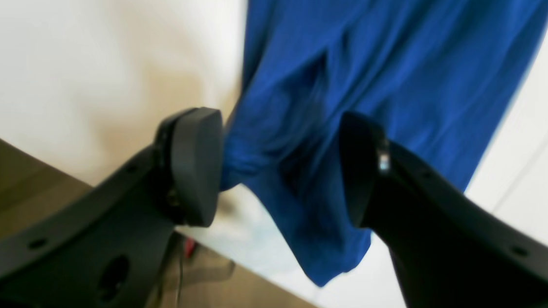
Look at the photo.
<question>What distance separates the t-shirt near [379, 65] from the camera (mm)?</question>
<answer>143 millimetres or so.</answer>
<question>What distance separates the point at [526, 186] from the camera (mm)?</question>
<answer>186 millimetres or so.</answer>
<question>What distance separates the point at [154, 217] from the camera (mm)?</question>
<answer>84 millimetres or so.</answer>
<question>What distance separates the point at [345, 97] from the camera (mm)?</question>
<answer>143 millimetres or so.</answer>
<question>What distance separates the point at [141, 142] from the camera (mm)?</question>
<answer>168 millimetres or so.</answer>
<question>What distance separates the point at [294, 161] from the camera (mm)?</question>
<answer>150 millimetres or so.</answer>
